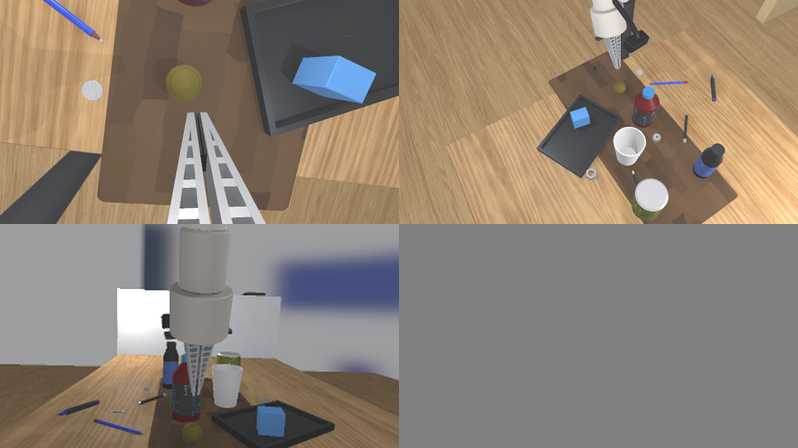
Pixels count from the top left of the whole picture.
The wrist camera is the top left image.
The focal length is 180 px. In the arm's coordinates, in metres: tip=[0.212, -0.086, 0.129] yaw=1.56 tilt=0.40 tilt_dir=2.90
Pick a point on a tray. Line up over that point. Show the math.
Tray: pixel (321, 32)
Spot straight below the gripper: (182, 100)
Error right in the picture ≈ 0.167 m
Error up in the picture ≈ 0.070 m
Picture right, in the arm's axes = (cos(yaw), sin(yaw)) = (cos(1.56), sin(1.56)) = (0.011, 1.000)
Picture up, in the arm's axes = (-sin(yaw), cos(yaw)) = (-1.000, 0.011)
Move = error right × picture right + error up × picture up = 0.167 × (0.011, 1.000) + 0.070 × (-1.000, 0.011) = (-0.068, 0.168) m
New position = tip + move = (0.212, -0.086) + (-0.068, 0.168) = (0.144, 0.082) m
Distance to move = √((-0.068)² + 0.168²) = 0.181 m
Lined up before moving (within 0.02 m)? 0.181 ≥ 0.02, so no
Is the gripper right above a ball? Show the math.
Ball: pixel (184, 82)
Spot straight below the gripper: (182, 100)
Error right in the picture ≈ 0.001 m
Error up in the picture ≈ 0.017 m
Picture right, in the arm's axes = (cos(yaw), sin(yaw)) = (cos(1.56), sin(1.56)) = (0.011, 1.000)
Picture up, in the arm's axes = (-sin(yaw), cos(yaw)) = (-1.000, 0.011)
Move = error right × picture right + error up × picture up = 0.001 × (0.011, 1.000) + 0.017 × (-1.000, 0.011) = (-0.017, 0.001) m
New position = tip + move = (0.212, -0.086) + (-0.017, 0.001) = (0.195, -0.085) m
Distance to move = √((-0.017)² + 0.001²) = 0.017 m
Lined up (within 0.02 m)? 0.017 < 0.02, so yes
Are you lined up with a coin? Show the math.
Coin: pixel (92, 90)
Spot straight below the gripper: (182, 100)
Error right in the picture ≈ -0.092 m
Error up in the picture ≈ 0.009 m
Picture right, in the arm's axes = (cos(yaw), sin(yaw)) = (cos(1.56), sin(1.56)) = (0.011, 1.000)
Picture up, in the arm's axes = (-sin(yaw), cos(yaw)) = (-1.000, 0.011)
Move = error right × picture right + error up × picture up = -0.092 × (0.011, 1.000) + 0.009 × (-1.000, 0.011) = (-0.010, -0.092) m
New position = tip + move = (0.212, -0.086) + (-0.010, -0.092) = (0.202, -0.178) m
Distance to move = √((-0.010)² + (-0.092)²) = 0.093 m
Lined up (within 0.02 m)? 0.093 ≥ 0.02, so no
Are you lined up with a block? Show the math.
Block: pixel (335, 78)
Spot straight below the gripper: (182, 100)
Error right in the picture ≈ 0.143 m
Error up in the picture ≈ 0.020 m
Picture right, in the arm's axes = (cos(yaw), sin(yaw)) = (cos(1.56), sin(1.56)) = (0.011, 1.000)
Picture up, in the arm's axes = (-sin(yaw), cos(yaw)) = (-1.000, 0.011)
Move = error right × picture right + error up × picture up = 0.143 × (0.011, 1.000) + 0.020 × (-1.000, 0.011) = (-0.018, 0.143) m
New position = tip + move = (0.212, -0.086) + (-0.018, 0.143) = (0.194, 0.057) m
Distance to move = √((-0.018)² + 0.143²) = 0.144 m
Lined up (within 0.02 m)? 0.144 ≥ 0.02, so no
